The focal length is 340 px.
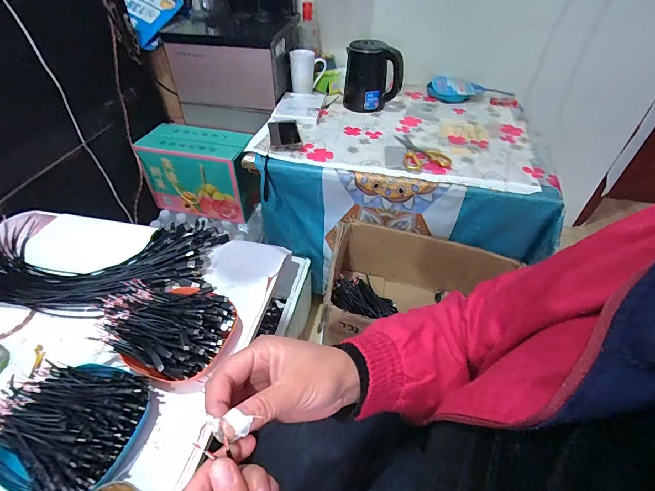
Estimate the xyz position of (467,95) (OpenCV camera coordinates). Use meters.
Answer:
(0.447, -0.479, 1.096)

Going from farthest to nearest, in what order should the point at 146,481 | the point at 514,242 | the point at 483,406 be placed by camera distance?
the point at 514,242, the point at 146,481, the point at 483,406

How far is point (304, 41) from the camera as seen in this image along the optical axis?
1.106 metres

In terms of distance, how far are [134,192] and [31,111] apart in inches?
13.04

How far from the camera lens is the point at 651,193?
5.343 feet

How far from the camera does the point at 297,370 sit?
27.1cm

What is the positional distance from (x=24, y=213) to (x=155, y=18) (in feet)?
2.324

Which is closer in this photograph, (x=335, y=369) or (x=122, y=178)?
(x=335, y=369)

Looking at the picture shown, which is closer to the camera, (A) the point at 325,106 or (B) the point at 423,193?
(B) the point at 423,193

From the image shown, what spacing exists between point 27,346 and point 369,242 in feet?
2.242

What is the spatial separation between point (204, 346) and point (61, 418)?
16.0cm

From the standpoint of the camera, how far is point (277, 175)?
0.822m

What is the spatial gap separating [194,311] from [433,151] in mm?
682

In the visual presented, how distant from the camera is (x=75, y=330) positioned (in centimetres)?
49.8

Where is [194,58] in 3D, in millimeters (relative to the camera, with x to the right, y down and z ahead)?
(-369, -519, 941)

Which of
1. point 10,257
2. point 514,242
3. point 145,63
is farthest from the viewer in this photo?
point 145,63

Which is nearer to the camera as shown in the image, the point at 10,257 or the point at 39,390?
the point at 39,390

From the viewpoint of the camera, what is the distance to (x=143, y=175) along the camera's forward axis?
1.048 meters

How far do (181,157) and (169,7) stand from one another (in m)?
0.495

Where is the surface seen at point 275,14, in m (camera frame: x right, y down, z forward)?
(-0.157, -0.700, 1.033)

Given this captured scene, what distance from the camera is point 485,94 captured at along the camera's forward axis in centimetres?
111.4

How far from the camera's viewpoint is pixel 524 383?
0.238m

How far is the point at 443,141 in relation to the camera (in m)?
0.910
